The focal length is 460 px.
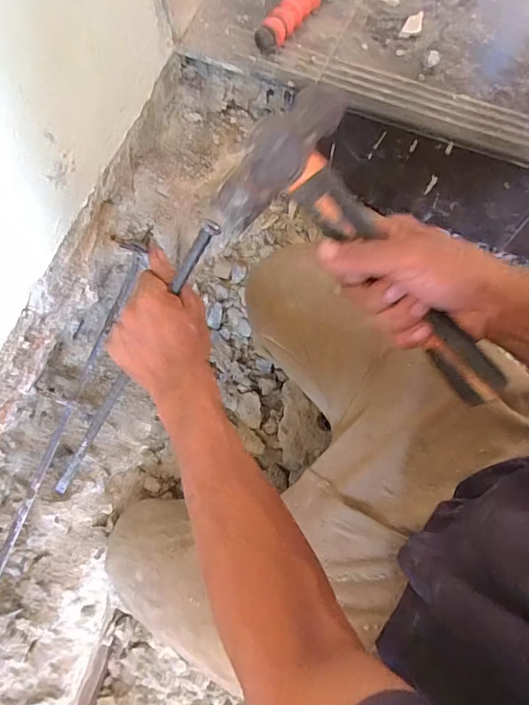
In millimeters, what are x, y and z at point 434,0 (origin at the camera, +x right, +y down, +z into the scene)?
(221, -458, 601)

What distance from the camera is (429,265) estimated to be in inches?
11.99

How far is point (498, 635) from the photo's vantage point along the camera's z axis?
23.0 cm

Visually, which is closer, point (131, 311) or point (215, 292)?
point (131, 311)

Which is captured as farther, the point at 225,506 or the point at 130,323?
the point at 130,323

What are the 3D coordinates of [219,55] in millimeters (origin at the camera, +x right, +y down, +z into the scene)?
(-55, -367, 570)

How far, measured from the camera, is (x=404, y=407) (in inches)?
17.89

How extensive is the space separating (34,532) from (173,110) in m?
0.566

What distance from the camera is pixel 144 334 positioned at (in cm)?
39.9

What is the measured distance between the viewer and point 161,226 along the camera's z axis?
61.8cm

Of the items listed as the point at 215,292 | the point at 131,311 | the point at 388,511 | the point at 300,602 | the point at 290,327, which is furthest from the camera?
the point at 215,292

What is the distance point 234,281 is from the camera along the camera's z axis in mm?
686

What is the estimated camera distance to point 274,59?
1.848 ft

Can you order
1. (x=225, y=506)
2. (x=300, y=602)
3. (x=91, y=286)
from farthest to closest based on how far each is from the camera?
(x=91, y=286) → (x=225, y=506) → (x=300, y=602)

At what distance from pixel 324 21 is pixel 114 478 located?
65.7cm

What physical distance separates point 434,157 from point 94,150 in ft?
1.298

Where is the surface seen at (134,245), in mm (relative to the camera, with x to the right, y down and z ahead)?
(-168, -139, 598)

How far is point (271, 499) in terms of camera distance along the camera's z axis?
1.120 feet

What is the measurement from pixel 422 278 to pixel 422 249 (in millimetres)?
21

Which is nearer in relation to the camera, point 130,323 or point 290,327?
point 130,323

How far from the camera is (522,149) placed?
1.706 feet

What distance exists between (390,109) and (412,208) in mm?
148

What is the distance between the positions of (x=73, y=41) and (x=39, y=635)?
2.237 feet
